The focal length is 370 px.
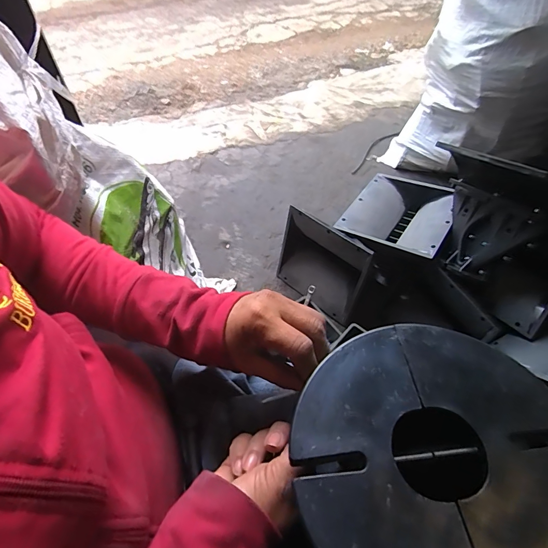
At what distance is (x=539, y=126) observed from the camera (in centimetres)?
116.4

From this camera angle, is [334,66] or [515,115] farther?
[334,66]

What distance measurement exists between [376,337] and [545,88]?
123.3 cm

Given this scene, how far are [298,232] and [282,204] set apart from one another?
0.841 ft

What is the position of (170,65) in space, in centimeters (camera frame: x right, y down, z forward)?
(-62.0, -125.3, 222.9)

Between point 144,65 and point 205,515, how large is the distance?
2.535 m

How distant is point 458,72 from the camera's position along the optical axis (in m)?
1.060

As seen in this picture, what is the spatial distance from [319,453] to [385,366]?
50 mm

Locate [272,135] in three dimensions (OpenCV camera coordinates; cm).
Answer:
(-0.5, -55.8, 149.7)

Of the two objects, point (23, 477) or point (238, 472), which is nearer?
point (23, 477)

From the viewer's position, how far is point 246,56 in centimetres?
232.0

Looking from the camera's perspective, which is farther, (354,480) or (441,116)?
(441,116)

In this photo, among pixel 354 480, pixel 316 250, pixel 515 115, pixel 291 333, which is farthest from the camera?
pixel 515 115

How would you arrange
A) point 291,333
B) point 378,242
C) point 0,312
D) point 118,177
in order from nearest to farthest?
point 0,312 < point 291,333 < point 118,177 < point 378,242

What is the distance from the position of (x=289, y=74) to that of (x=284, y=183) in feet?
3.783

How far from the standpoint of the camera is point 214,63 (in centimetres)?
226.2

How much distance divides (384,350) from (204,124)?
5.325 ft

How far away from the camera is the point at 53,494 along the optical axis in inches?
6.86

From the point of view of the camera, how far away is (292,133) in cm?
150.8

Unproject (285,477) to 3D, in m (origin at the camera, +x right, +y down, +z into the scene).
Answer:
(0.008, 0.145, 0.265)

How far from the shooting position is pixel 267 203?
4.026 feet

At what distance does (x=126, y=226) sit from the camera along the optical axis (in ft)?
1.802

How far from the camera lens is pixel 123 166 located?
0.563 m
